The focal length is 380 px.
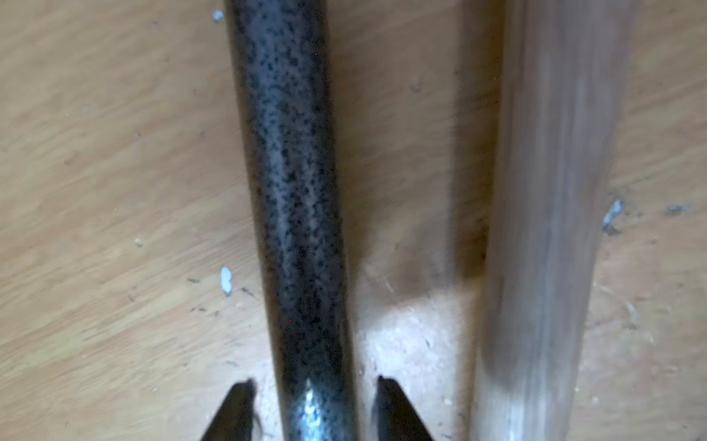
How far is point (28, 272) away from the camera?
120 millimetres

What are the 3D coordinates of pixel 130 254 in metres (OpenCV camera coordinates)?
(-0.072, 0.010, 0.117)

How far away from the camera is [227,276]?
0.384 feet

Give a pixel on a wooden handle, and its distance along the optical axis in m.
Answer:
(562, 141), 0.086 m

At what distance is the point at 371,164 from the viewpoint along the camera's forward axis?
106mm

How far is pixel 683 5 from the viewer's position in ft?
0.308

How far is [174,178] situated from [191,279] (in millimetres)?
31

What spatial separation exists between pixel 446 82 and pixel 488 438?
90 mm

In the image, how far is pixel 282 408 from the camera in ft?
0.337

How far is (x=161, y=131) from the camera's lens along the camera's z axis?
0.343ft

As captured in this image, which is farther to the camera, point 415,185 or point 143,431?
point 143,431

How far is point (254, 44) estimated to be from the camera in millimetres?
72

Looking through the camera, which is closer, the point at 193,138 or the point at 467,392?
the point at 193,138

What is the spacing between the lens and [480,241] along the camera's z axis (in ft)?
0.367

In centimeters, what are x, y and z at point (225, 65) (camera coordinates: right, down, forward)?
(-3.5, -4.0, 9.9)

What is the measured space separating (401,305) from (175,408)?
0.087 m
